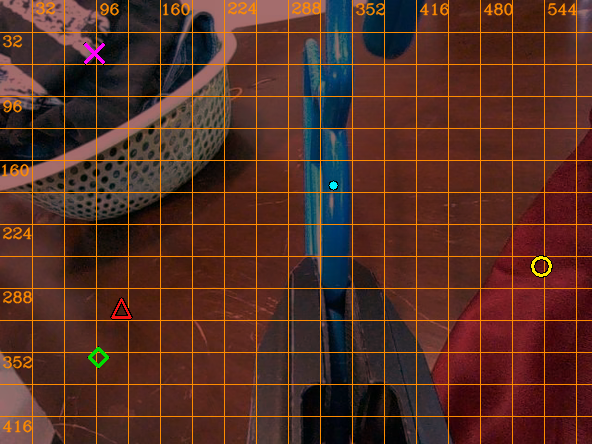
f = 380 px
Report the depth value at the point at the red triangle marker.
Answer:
26 cm.
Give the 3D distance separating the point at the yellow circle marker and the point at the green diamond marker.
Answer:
25 cm.
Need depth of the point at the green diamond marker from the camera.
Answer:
23 cm.
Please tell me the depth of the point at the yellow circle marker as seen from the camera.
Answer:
16 cm.
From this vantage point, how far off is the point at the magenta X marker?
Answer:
26 cm.
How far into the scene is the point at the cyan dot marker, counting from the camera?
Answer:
9 cm.
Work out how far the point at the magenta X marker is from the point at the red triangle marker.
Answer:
18 cm.
